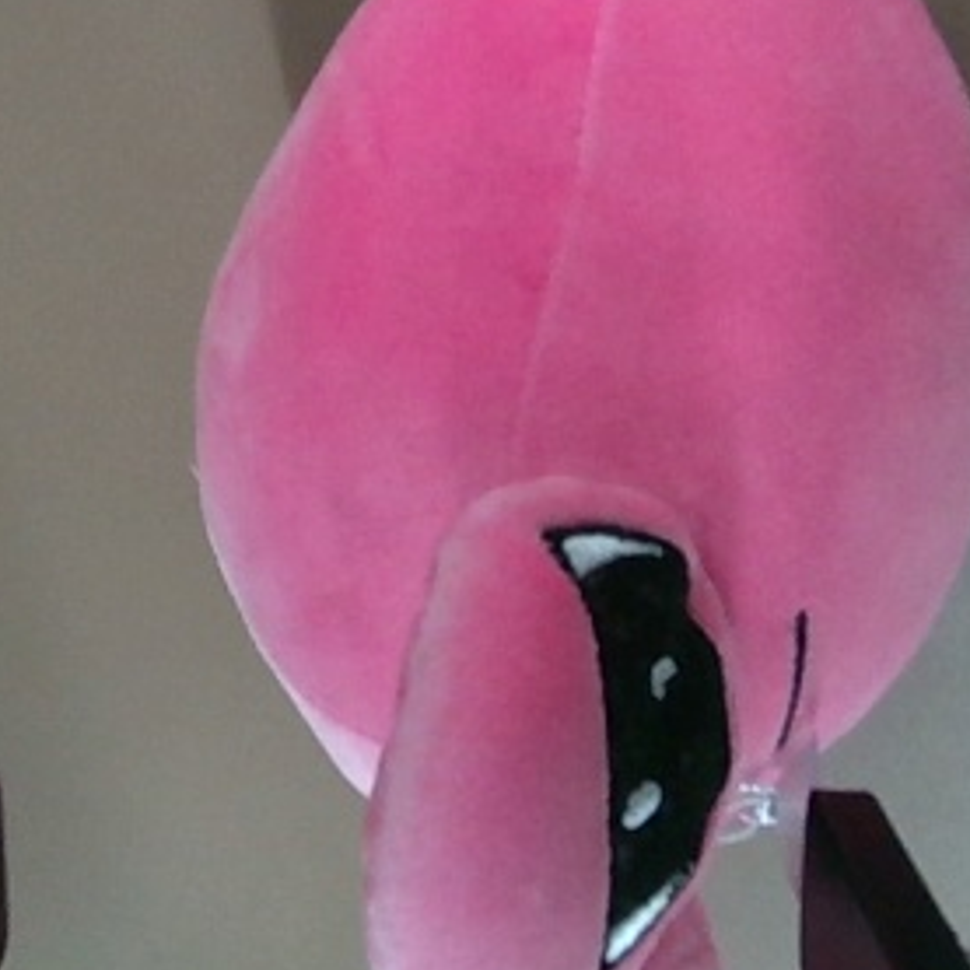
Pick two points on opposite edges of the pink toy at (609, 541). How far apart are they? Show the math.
Physical span ≈ 12.0 cm
Endpoints: (208, 312), (877, 694)
Span in pixels = √((877 - 208)² + (694 - 312)²) = 770 px
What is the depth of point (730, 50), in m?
0.190
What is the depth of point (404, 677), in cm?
14.6
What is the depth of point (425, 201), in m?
0.189
